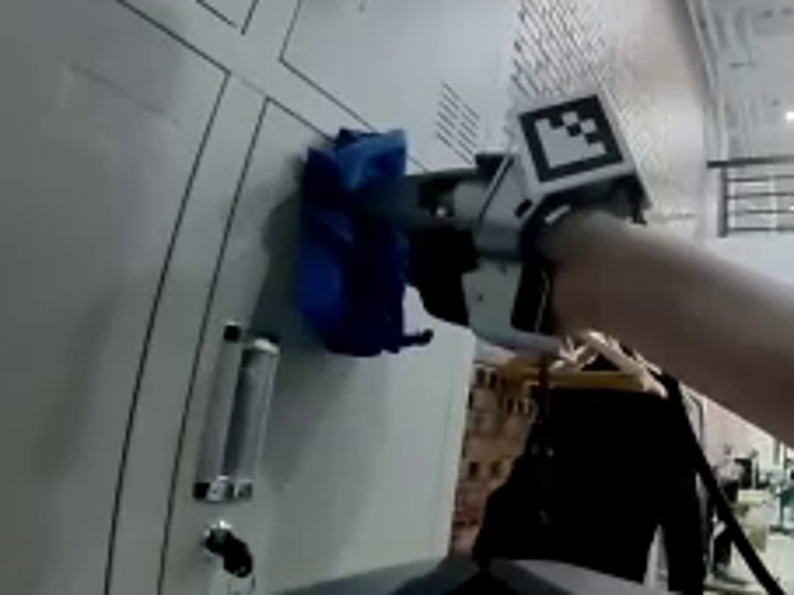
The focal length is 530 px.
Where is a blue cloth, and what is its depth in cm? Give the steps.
Pixel: (351, 274)
Edges: (339, 135), (366, 354)
Size in pixels = √((366 − 339)² + (354 − 135)²) = 221 px
Physical size ≈ 14.8 cm
Distance from the camera = focal length × physical size / size in pixels = 530 × 14.8 / 221 = 35.5 cm
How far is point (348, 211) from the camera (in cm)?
34.1
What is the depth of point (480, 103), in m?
0.546
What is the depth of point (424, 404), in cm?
46.0
